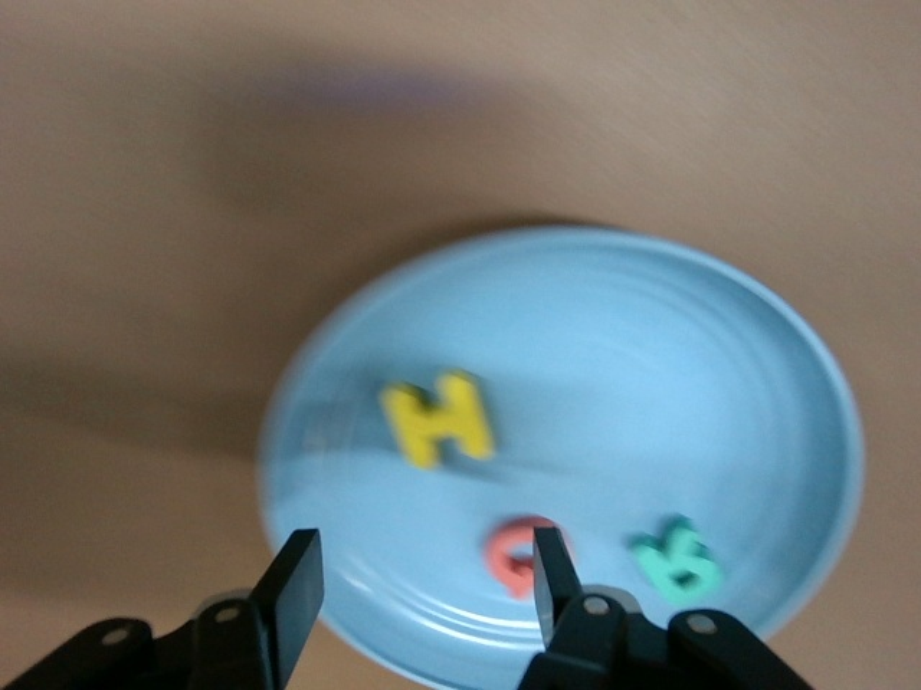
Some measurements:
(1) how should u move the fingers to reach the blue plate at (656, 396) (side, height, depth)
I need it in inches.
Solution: 3.1 in to the right, 1.6 in up and 1.2 in forward
